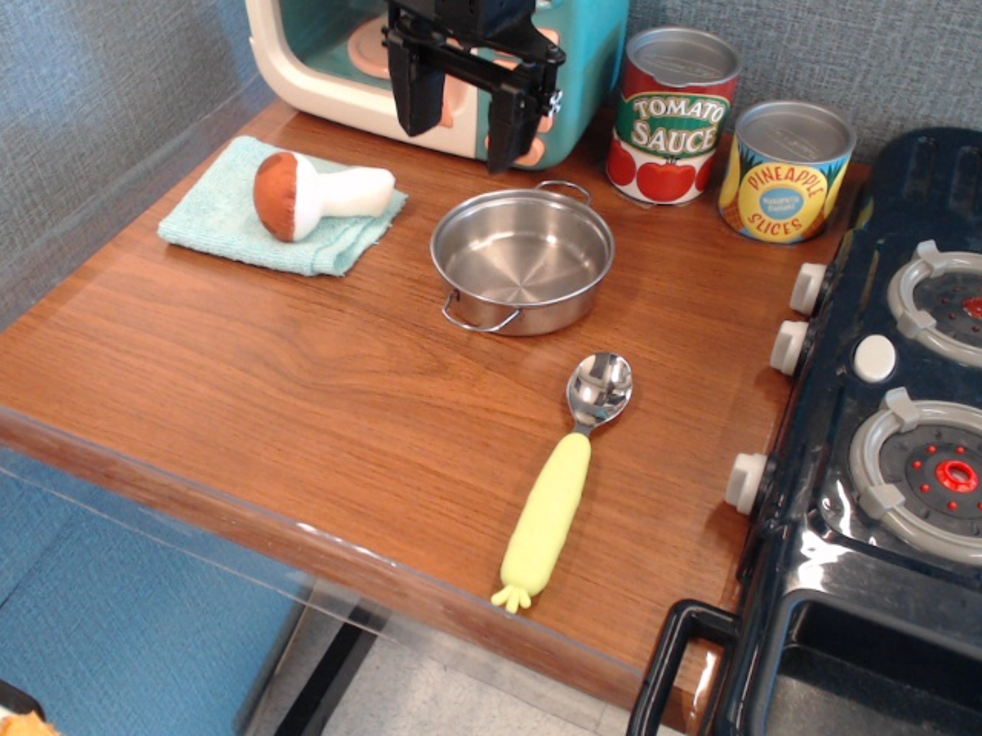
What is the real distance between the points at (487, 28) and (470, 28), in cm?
0.8
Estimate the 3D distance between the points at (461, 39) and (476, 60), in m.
0.022
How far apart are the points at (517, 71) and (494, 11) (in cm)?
2.8
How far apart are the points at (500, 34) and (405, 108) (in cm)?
6.8
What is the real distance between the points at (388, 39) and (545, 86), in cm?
8.5
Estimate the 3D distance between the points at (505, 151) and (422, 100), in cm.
6.2
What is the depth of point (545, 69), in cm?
41.8
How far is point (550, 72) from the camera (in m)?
0.419
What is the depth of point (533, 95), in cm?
42.8
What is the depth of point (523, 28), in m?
0.433
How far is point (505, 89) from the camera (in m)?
0.425
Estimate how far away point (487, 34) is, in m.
0.424
